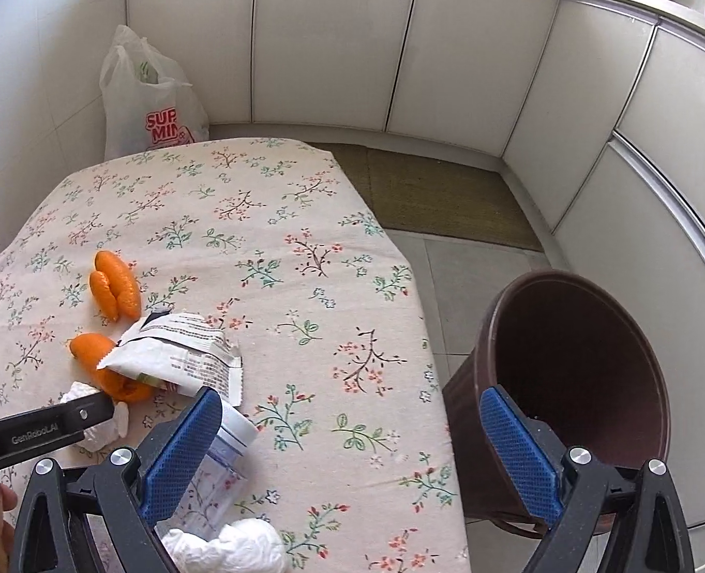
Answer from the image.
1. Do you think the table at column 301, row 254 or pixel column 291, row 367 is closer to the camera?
pixel column 291, row 367
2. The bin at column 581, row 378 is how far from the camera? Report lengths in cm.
32.5
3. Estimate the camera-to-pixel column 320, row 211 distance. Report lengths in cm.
33.0
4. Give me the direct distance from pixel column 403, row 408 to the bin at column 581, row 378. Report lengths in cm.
28.7
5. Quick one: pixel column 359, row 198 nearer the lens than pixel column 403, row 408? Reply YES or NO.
NO.
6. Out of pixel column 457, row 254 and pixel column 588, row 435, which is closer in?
pixel column 588, row 435
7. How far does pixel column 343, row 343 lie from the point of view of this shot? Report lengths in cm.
24.0
